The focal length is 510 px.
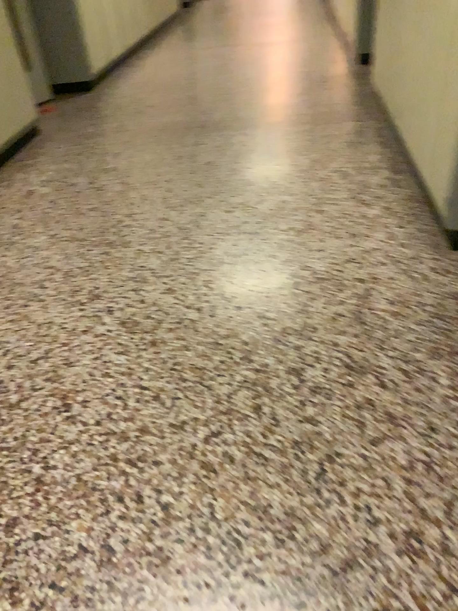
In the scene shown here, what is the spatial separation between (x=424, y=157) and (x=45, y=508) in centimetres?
213

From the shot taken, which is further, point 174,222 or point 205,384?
point 174,222

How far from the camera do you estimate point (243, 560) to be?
1202 millimetres

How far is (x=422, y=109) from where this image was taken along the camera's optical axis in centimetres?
243

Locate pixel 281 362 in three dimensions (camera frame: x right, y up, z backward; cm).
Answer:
(18, -22, -173)

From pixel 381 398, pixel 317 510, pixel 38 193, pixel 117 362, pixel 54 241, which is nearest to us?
pixel 317 510

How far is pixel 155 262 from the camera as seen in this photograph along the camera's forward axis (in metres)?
2.35

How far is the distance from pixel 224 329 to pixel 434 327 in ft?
2.47

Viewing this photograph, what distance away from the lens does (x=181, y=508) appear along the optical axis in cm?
133

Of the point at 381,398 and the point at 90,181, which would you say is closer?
the point at 381,398

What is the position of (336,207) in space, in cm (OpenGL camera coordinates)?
(56, 47, -263)

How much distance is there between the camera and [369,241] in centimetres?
233

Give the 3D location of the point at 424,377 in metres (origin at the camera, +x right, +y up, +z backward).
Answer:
(0.62, -0.25, -1.61)

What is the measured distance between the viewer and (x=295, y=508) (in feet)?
4.25

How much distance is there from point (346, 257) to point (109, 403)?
1.19m

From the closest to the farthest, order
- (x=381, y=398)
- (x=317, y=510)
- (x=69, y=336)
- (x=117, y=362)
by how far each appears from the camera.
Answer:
(x=317, y=510), (x=381, y=398), (x=117, y=362), (x=69, y=336)

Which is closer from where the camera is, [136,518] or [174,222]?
[136,518]

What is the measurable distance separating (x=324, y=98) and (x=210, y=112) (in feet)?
3.21

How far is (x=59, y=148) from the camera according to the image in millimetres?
3844

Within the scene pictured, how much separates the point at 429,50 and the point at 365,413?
175 cm

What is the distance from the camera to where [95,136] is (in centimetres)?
400

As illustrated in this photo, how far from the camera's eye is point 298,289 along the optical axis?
2.08m

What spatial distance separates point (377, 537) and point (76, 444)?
0.88 m
